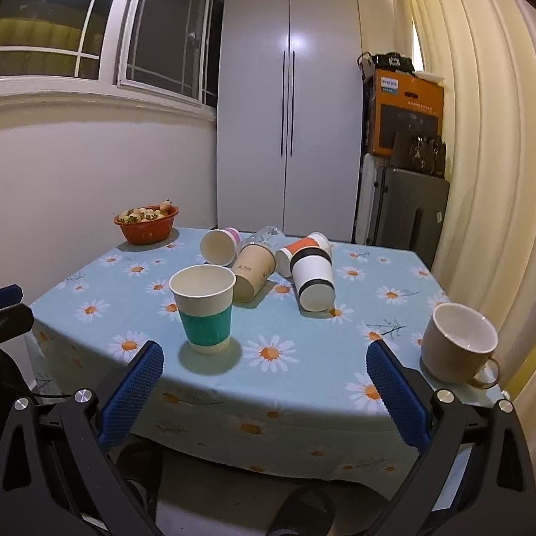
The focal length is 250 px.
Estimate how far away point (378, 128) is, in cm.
113.8
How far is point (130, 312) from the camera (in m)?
0.354
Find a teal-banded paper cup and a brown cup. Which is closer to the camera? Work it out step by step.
Teal-banded paper cup: pixel (198, 280), depth ~ 29.9 cm
Brown cup: pixel (255, 263), depth ~ 39.6 cm
Depths: 29.9 < 39.6
Answer: teal-banded paper cup
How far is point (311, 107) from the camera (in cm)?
139.0
